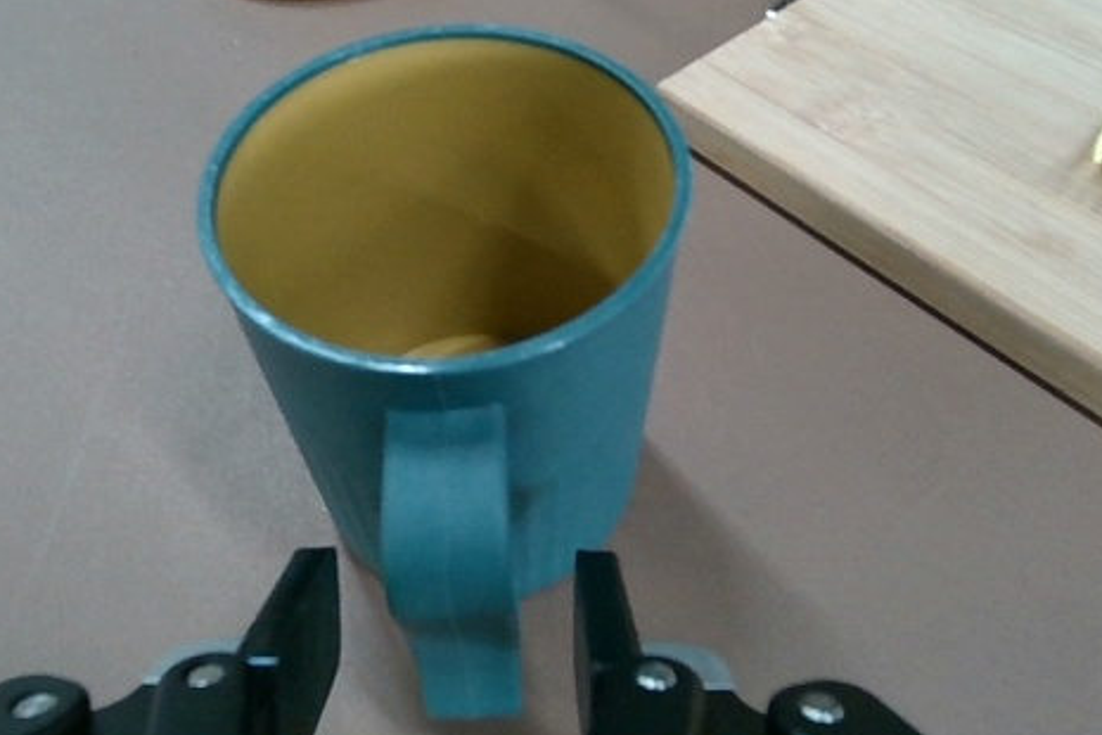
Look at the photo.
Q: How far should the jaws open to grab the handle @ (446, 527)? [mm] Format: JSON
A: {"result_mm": 18}
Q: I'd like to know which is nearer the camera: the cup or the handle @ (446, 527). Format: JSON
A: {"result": "handle"}
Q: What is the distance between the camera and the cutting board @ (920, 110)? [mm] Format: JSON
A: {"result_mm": 283}
